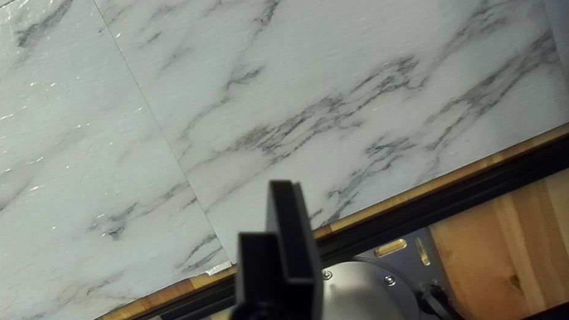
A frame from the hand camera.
- Am I right that the spot at (x=83, y=31) is closer to the camera than the spot at (x=443, y=306), or not? Yes or no?
- Yes.
- What's the spatial distance between the spot at (x=443, y=306) and the spot at (x=452, y=225)? In meters, please. Tell me briefly.
- Approximately 0.077 meters.
- What's the depth of the spot at (x=421, y=139) in this frame? In meters, please. Answer in a sentence.
- It's 0.545 meters away.
